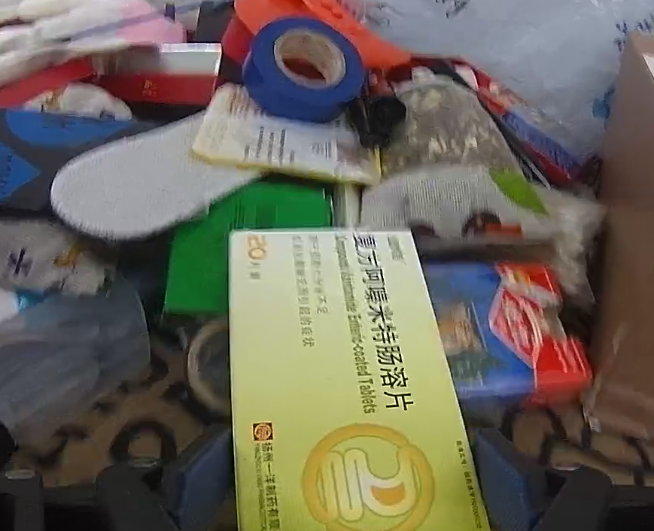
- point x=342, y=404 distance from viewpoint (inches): 5.3
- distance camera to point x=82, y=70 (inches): 12.0
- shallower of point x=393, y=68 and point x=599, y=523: point x=599, y=523
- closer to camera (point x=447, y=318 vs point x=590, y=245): point x=447, y=318
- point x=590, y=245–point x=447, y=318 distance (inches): 3.5
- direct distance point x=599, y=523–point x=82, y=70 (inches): 13.4
